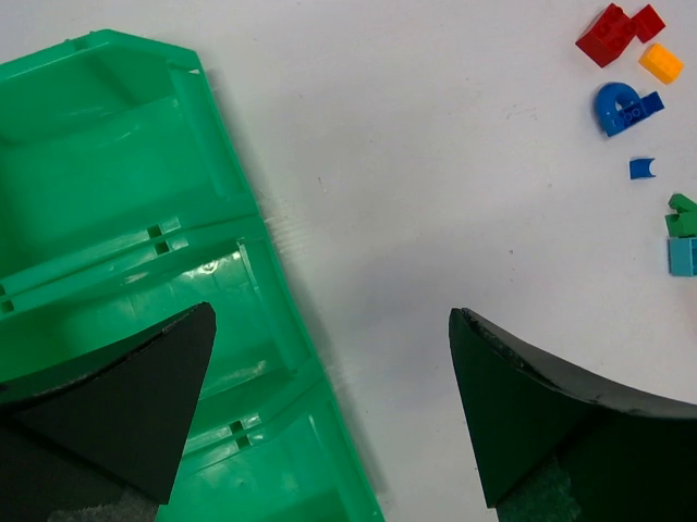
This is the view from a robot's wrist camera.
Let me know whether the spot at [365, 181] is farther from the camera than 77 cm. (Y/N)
N.
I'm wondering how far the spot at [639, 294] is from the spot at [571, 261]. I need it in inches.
2.7 in.
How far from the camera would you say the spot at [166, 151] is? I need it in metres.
0.313 m.
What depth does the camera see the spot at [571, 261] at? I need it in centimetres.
35.0 cm.
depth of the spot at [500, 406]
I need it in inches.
4.0 in.
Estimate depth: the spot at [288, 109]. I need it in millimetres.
325 mm.
